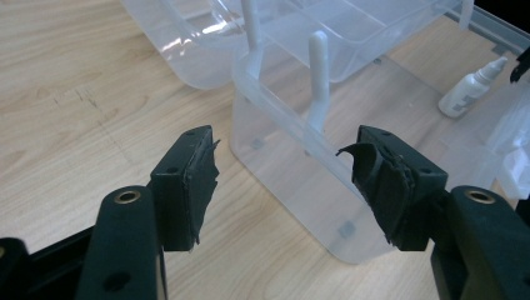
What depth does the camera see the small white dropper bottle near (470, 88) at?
That's 323 mm.
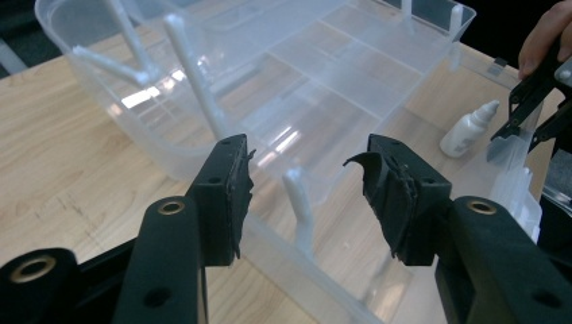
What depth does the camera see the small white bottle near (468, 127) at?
That's 338 mm.
